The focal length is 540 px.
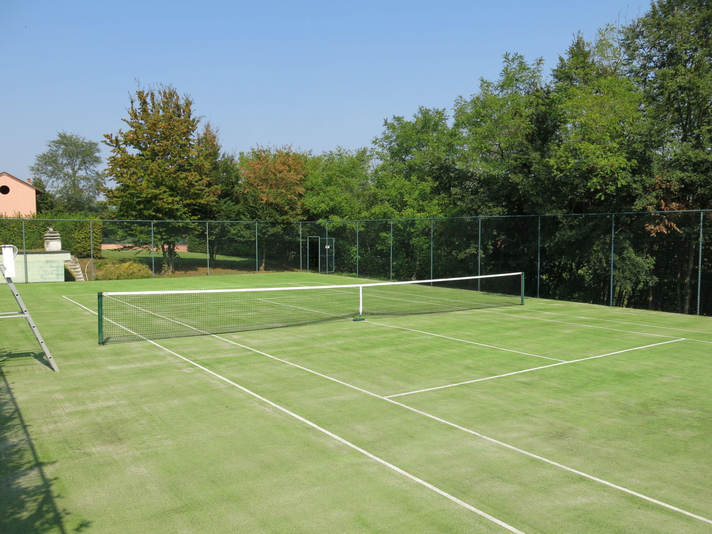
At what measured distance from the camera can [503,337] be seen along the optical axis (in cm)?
1261

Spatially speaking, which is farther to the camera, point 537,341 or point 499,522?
point 537,341

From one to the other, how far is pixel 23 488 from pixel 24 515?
596 mm

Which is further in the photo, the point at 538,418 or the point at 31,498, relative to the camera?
the point at 538,418

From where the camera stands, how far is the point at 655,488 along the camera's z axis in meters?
5.16

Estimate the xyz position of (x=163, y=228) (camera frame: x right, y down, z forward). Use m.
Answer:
(-11.21, -2.24, 31.31)

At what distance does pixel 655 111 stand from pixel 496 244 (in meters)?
7.69

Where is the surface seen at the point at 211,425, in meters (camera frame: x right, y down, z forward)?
(-1.84, 2.02, 6.82)

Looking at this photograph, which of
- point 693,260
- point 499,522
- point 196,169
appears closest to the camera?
point 499,522

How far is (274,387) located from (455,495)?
4147 mm

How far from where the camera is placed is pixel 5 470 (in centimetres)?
548

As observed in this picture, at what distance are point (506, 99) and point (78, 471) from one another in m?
23.5

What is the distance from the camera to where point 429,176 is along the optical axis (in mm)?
28531

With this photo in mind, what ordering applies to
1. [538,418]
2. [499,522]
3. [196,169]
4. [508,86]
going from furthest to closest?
[196,169], [508,86], [538,418], [499,522]

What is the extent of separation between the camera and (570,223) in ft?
64.9

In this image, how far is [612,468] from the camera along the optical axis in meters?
5.61

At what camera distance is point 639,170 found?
18.6 meters

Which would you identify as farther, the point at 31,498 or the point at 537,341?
the point at 537,341

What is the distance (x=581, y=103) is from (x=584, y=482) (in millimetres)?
17141

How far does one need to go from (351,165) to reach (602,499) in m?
34.8

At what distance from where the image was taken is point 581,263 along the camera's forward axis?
20234 millimetres

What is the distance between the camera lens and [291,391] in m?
8.26

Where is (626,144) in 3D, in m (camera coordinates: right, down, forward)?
(9.54, -4.32, 18.88)
